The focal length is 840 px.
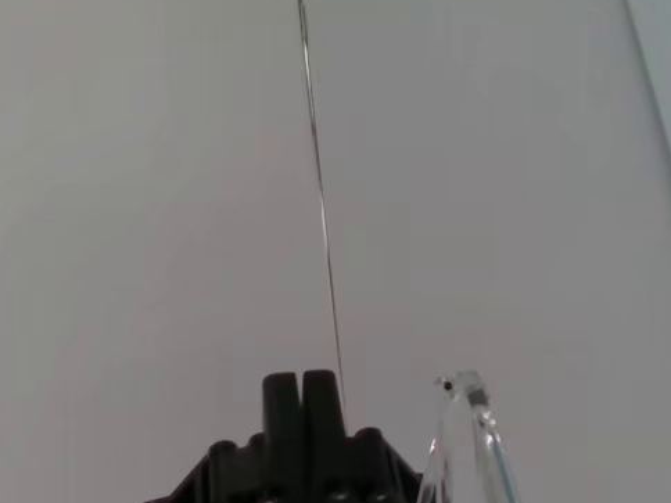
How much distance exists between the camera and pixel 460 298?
778 mm

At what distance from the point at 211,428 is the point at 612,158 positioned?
45.9 centimetres

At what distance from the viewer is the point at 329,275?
77.7cm

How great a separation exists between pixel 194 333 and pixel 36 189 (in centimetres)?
20.1

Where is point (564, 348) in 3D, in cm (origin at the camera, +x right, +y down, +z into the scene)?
(21.1, 9.0, 77.5)

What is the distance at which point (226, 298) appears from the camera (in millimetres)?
768

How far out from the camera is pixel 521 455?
0.745 m

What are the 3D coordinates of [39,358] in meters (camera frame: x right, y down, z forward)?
(-0.261, 0.094, 0.742)

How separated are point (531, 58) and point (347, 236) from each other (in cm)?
26.2

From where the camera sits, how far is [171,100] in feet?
2.671

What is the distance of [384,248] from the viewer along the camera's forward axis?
78.4 centimetres

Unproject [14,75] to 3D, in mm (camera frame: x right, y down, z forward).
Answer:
(-305, -167, 808)

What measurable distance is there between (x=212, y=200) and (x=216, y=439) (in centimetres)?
22.2

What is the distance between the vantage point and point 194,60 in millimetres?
827

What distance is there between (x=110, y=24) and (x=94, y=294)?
269mm

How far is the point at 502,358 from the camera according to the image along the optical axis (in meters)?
0.768

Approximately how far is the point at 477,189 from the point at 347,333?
18.8 centimetres

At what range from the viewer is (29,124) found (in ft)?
2.613
